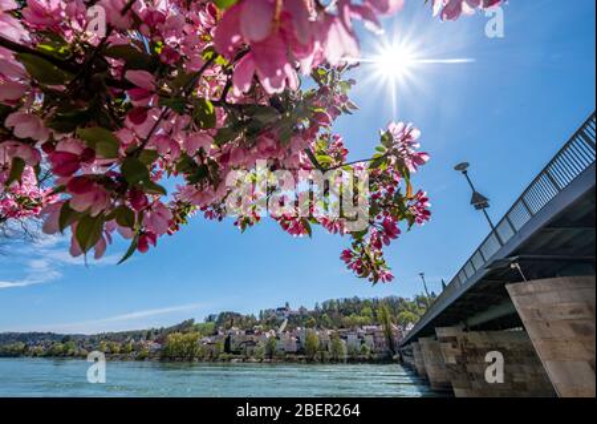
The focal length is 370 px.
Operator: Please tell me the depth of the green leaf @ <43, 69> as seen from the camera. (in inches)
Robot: 12.8
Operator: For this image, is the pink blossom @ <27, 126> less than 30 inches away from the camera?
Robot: yep
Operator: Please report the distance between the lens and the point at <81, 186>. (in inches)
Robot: 12.5
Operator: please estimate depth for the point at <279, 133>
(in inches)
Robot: 13.8
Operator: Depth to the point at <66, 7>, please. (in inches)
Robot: 13.6
